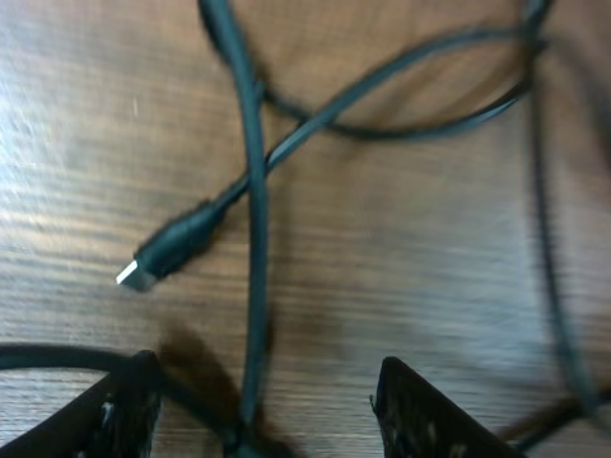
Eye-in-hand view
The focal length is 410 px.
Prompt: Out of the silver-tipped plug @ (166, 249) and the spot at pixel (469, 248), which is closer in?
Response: Looks like the silver-tipped plug @ (166, 249).

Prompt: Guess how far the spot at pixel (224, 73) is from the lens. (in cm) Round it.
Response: 10 centimeters from the camera.

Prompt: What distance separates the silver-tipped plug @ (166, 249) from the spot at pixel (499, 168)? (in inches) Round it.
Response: approx 4 inches

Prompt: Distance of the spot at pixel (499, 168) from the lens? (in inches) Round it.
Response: About 5 inches from the camera.

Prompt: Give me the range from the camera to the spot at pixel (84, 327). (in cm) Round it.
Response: It's about 9 centimeters away.

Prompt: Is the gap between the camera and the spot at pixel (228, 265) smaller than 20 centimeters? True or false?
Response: True

